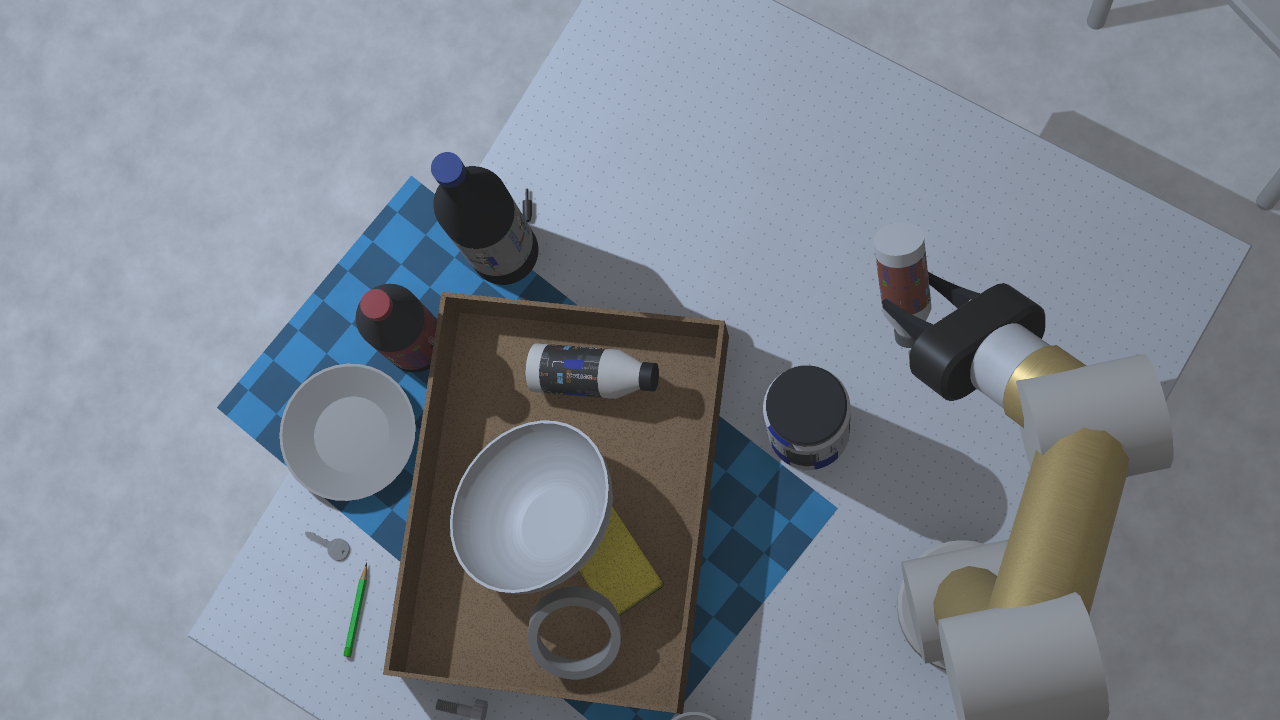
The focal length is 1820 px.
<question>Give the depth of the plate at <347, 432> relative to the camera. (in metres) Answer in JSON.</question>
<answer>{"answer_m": 1.96}</answer>
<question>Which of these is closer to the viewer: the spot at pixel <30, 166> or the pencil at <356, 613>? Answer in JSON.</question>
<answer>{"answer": "pencil at <356, 613>"}</answer>
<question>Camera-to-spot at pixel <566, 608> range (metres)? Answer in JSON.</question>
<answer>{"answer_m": 1.90}</answer>
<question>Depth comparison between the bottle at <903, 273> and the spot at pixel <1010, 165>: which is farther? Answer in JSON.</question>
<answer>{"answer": "spot at pixel <1010, 165>"}</answer>
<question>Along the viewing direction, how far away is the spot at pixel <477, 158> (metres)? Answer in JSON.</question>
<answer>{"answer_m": 2.88}</answer>
